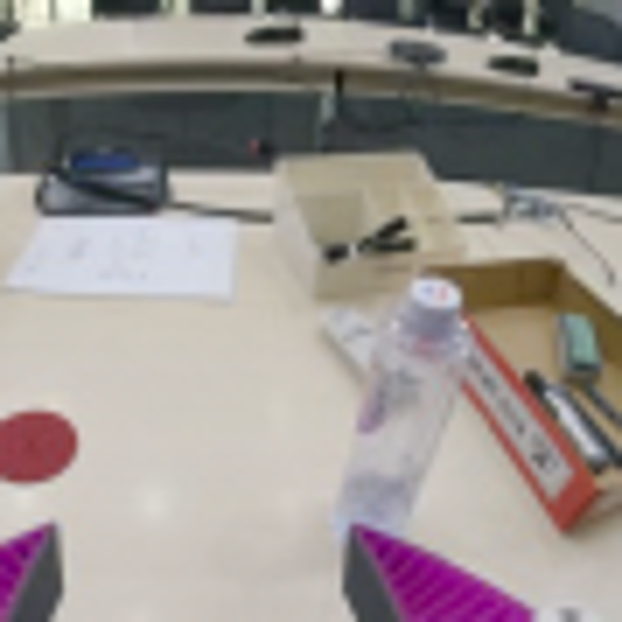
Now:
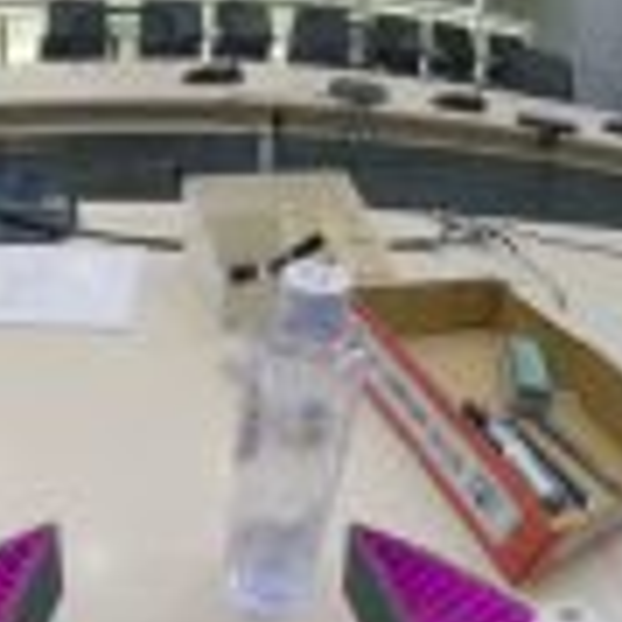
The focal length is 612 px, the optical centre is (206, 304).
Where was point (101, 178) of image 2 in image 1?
[164, 133]
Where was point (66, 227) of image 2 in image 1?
[158, 198]
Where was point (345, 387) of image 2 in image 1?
[452, 378]
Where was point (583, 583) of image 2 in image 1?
[620, 536]
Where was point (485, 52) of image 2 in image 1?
[534, 4]
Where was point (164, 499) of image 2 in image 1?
[277, 457]
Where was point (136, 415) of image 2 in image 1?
[246, 382]
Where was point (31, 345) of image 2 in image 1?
[143, 317]
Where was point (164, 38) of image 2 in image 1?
out of view
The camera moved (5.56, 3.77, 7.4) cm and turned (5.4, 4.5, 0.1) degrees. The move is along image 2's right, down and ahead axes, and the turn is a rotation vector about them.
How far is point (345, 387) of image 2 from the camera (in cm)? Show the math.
Match in image 1: (452, 378)
Lens distortion: too large to triangulate
Depth: about 27.0 cm
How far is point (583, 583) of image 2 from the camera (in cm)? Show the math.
Match in image 1: (620, 536)
Lens distortion: too large to triangulate
Depth: about 36.6 cm
